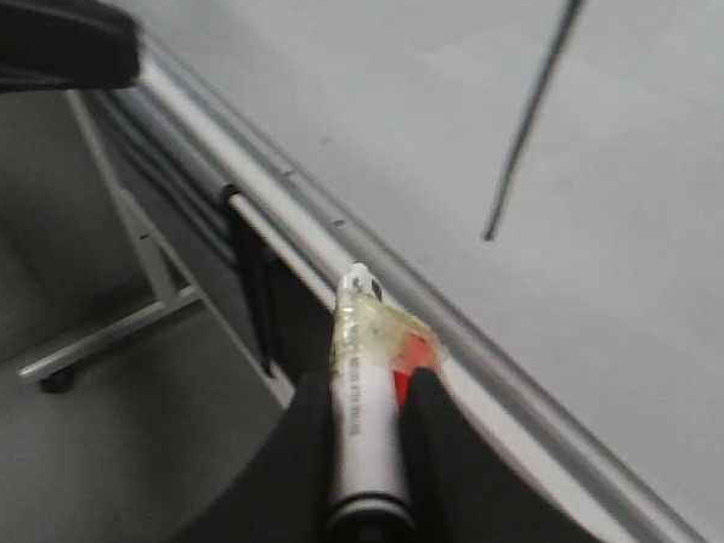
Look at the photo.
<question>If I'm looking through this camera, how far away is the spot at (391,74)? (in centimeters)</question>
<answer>The camera is separated from the spot at (391,74) by 22.2 centimetres.</answer>
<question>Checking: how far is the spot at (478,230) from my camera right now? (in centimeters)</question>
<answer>The scene depth at the spot at (478,230) is 22.4 centimetres.</answer>
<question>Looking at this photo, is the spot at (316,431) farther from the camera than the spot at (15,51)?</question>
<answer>No.</answer>
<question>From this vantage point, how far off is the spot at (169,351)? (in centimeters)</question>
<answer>The spot at (169,351) appears at a camera distance of 128.0 centimetres.</answer>
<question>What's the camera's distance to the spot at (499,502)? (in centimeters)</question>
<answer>The distance between the camera and the spot at (499,502) comes out to 7.2 centimetres.</answer>
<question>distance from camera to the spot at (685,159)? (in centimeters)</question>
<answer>The distance between the camera and the spot at (685,159) comes out to 14.5 centimetres.</answer>
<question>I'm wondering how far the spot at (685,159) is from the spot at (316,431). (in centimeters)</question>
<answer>The spot at (685,159) lies at a distance from the spot at (316,431) of about 11.4 centimetres.</answer>
